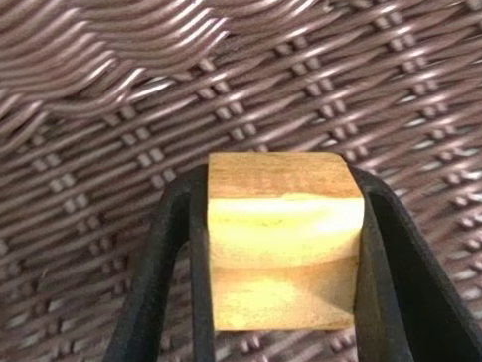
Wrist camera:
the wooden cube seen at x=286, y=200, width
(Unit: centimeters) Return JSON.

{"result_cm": 2.5}

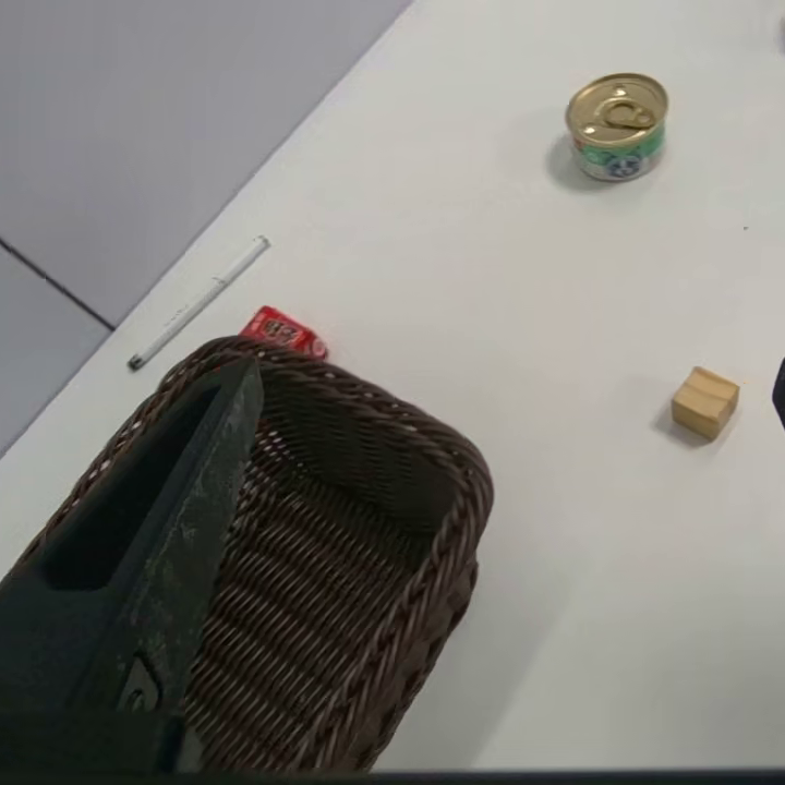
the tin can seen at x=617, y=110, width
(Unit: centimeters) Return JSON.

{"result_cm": 6.1}

